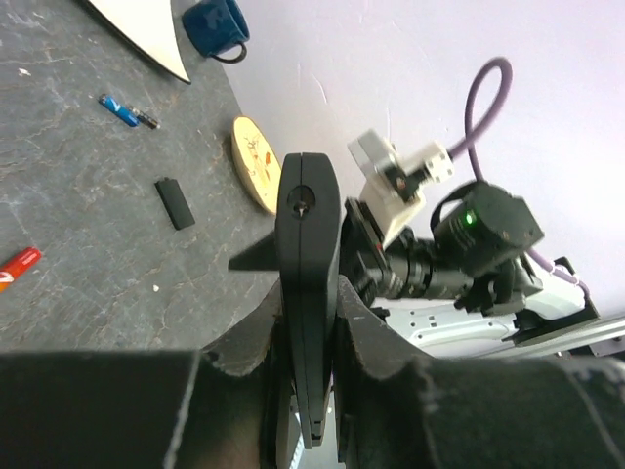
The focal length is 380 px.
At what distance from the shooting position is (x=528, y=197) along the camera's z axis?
76.4 cm

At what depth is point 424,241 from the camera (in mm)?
335

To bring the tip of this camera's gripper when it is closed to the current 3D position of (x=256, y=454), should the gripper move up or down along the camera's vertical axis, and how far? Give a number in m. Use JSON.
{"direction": "down", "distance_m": 0.019}

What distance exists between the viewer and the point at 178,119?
513 millimetres

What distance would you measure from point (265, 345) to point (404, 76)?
2.543ft

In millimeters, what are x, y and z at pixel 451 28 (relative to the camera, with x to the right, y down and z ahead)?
(255, -395, 727)

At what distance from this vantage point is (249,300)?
52.0 cm

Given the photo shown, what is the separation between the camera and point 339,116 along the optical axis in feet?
2.59

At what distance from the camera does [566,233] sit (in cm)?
76.6

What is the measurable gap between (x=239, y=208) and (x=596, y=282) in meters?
0.73

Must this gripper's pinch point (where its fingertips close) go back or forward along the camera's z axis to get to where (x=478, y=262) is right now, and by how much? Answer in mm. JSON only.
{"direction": "forward", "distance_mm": 144}

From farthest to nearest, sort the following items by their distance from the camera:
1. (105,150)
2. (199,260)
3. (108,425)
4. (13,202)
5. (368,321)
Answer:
(199,260)
(105,150)
(13,202)
(368,321)
(108,425)

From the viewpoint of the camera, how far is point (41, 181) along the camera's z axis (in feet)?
0.92

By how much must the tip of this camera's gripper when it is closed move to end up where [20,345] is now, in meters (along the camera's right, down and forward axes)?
(-0.175, 0.046, 0.077)

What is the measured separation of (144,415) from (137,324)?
0.32 metres

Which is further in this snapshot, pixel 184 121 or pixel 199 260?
pixel 184 121

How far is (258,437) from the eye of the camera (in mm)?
62

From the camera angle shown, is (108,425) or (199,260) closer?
(108,425)

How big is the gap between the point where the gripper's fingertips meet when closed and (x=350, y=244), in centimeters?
15.1

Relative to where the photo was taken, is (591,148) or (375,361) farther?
(591,148)

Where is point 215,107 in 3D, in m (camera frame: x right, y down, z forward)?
(-0.176, -0.217, 0.650)

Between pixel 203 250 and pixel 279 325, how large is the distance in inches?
14.90

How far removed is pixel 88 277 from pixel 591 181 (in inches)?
33.51

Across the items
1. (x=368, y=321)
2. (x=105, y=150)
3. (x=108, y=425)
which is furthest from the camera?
(x=105, y=150)

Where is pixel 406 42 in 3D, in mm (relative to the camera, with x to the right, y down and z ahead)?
(172, -377, 744)

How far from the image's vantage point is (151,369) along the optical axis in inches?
1.29

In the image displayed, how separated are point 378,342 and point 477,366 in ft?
0.18
